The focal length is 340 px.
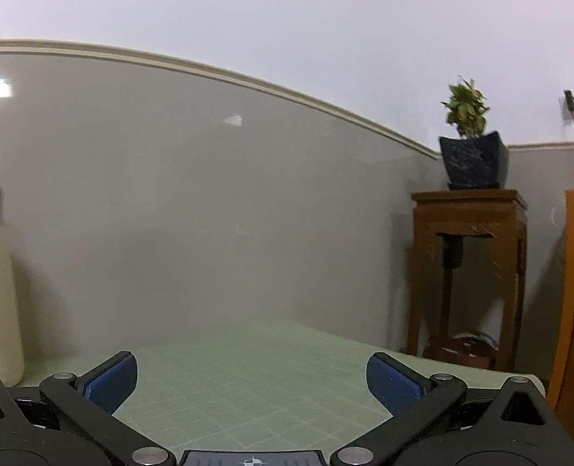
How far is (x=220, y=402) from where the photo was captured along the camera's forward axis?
1.169 feet

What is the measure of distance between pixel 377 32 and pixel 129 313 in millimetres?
1195

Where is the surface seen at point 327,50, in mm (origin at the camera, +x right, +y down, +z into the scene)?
(127, -528, 914)

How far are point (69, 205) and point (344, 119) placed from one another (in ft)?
2.363

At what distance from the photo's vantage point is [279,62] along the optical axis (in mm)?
797

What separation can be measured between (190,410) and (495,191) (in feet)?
2.710

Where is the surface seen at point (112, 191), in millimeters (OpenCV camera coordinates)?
(-289, -75, 535)

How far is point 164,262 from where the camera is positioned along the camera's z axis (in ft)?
1.939

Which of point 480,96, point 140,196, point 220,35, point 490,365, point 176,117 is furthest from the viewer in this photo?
point 480,96

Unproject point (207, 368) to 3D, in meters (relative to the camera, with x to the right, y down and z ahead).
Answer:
(-0.111, 0.190, 0.461)

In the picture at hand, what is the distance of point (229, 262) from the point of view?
677 mm

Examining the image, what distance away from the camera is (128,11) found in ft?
1.832

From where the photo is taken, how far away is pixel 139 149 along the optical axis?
22.38 inches

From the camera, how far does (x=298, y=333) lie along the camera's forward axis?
26.59 inches

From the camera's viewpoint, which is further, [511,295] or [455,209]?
[455,209]

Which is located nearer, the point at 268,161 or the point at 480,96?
the point at 268,161

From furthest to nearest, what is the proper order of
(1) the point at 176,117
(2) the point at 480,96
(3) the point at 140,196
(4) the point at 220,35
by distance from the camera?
(2) the point at 480,96
(4) the point at 220,35
(1) the point at 176,117
(3) the point at 140,196

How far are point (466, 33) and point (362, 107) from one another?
69.6 cm

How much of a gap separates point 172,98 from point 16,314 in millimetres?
468

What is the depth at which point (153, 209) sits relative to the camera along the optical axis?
58.2cm

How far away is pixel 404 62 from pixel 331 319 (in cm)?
100.6

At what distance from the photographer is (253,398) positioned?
37.0 centimetres
